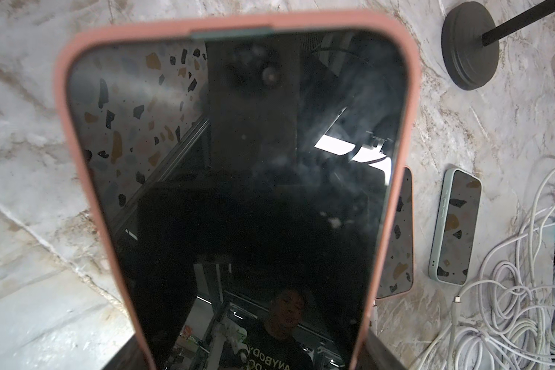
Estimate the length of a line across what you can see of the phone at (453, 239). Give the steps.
Real size ~ 14.8 cm
Edge pixels: (446, 282), (465, 171)
Size in the image = sqrt((465 - 446)**2 + (282 - 171)**2) = 113 px
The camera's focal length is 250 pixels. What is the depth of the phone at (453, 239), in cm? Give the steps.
Distance from the camera = focal length * real size / size in the image = 250 * 14.8 / 113 = 32.7 cm
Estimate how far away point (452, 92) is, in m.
0.36
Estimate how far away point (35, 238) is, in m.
0.18
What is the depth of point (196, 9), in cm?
22.0
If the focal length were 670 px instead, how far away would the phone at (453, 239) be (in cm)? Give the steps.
Distance from the camera = focal length * real size / size in the image = 670 * 14.8 / 113 = 87.8 cm
